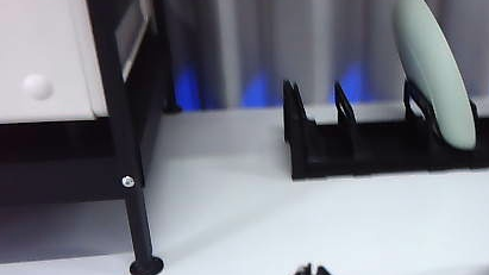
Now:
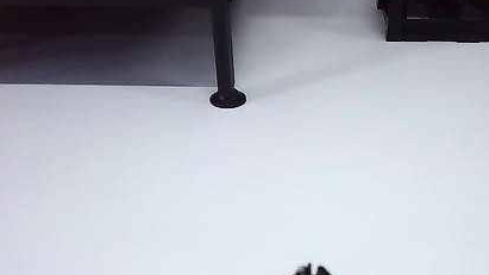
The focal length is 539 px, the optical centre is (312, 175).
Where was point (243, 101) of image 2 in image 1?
[161, 268]
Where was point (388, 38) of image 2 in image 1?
[293, 177]
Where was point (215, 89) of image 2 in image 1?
[134, 258]
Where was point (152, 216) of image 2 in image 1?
out of view
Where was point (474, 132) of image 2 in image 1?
out of view
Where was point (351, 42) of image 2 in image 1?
[260, 184]
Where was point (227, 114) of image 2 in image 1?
out of view
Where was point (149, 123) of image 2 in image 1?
out of view
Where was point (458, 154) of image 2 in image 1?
out of view
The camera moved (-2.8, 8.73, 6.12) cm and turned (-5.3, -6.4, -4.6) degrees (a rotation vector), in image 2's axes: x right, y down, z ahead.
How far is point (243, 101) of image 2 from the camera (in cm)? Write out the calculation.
In image 1: (161, 268)
Lens distortion: small
Corrected for the turn = (161, 268) rotated by (5.3, 6.4, 4.6) degrees = (221, 206)
Disparity in y = 206 - 101 = 105 px
Pixels from centre = 206 - 175 = 31 px
Depth = (focal length * move down - pixels from centre * move ahead) / disparity = (539 * 8.73 - 31 * 6.12) / 105 = (4705.47 - 189.72) / 105 = 4515.75 / 105 = 43.0 cm
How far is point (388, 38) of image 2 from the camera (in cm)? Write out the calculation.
In image 1: (293, 177)
Lens distortion: small
Corrected for the turn = (293, 177) rotated by (5.3, 6.4, 4.6) degrees = (355, 128)
Disparity in y = 128 - 38 = 90 px
Pixels from centre = 128 - 175 = -47 px
Depth = (focal length * move down - pixels from centre * move ahead) / disparity = (539 * 8.73 - (-47) * 6.12) / 90 = (4705.47 - (-287.64)) / 90 = 4993.11 / 90 = 55.5 cm
